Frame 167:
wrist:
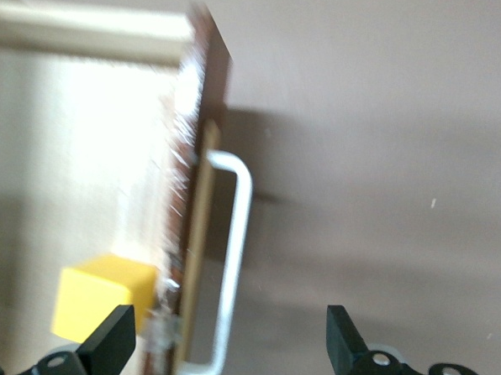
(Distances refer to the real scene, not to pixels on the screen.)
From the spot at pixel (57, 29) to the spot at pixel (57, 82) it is 57 mm.
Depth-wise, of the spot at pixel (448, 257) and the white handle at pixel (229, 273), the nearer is the white handle at pixel (229, 273).
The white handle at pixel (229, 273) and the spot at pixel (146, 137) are 130 mm apart.
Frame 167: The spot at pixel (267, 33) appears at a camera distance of 361 mm.
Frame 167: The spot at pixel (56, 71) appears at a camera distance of 269 mm.
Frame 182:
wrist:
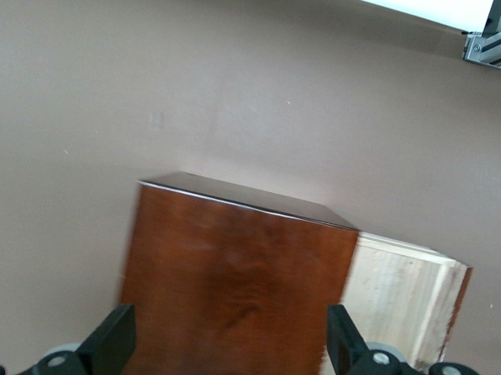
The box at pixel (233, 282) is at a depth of 374 mm.
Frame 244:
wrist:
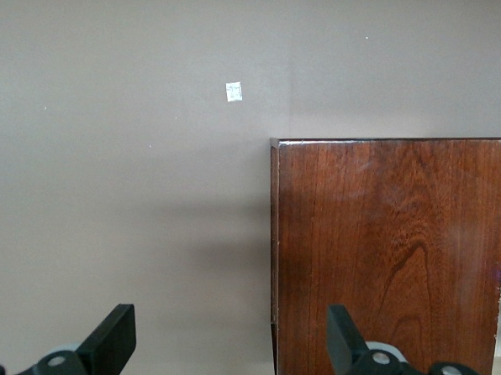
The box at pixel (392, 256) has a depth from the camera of 359 mm.
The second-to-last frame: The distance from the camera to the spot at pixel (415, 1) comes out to 496 mm.
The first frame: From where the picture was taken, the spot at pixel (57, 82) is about 270 mm away.
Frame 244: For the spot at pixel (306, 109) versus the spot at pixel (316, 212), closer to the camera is the spot at pixel (316, 212).
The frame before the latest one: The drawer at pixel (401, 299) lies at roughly 476 mm from the camera.
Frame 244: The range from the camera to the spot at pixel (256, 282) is 584 mm.
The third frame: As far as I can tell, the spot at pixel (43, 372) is 108 mm from the camera.
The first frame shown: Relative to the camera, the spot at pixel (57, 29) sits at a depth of 225 mm.
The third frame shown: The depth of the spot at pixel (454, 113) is 540 mm.
